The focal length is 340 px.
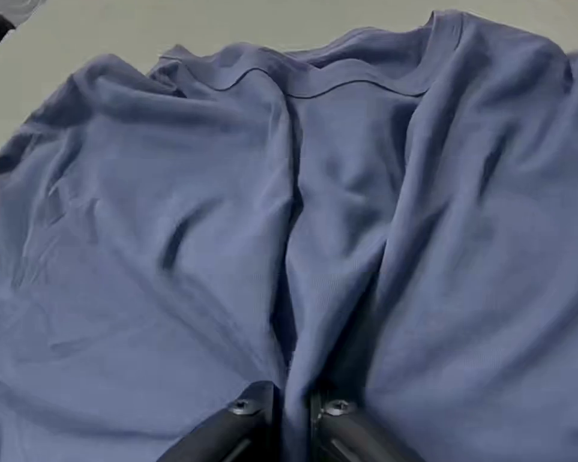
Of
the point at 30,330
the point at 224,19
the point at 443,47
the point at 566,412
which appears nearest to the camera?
the point at 566,412

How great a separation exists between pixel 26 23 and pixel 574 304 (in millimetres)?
929

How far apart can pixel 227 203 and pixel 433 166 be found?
91 mm

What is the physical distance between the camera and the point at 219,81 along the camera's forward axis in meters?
0.187

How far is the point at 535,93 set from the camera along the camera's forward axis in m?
0.146

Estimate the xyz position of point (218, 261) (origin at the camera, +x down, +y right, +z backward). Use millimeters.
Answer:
(12, -28, -133)

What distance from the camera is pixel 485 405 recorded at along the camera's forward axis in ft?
0.317

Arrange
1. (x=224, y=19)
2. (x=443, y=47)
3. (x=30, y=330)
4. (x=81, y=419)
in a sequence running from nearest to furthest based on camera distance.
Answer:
1. (x=81, y=419)
2. (x=30, y=330)
3. (x=443, y=47)
4. (x=224, y=19)

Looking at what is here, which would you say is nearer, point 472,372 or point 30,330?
point 472,372

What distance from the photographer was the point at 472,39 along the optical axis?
16.2 centimetres

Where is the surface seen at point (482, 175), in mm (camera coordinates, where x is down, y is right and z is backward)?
(-25, 84, -133)

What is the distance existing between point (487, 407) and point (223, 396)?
0.313 feet

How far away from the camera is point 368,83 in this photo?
0.551ft

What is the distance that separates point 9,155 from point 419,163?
0.886 ft

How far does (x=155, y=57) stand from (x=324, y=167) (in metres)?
0.201

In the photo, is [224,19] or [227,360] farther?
[224,19]

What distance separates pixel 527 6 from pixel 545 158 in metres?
0.245

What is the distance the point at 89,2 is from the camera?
42.0cm

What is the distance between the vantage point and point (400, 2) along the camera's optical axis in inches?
9.64

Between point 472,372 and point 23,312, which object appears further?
point 23,312

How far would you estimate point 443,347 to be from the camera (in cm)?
10.7

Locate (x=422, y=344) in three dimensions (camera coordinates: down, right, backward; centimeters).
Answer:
(3.9, 4.7, -10.9)

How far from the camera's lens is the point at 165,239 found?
0.145m
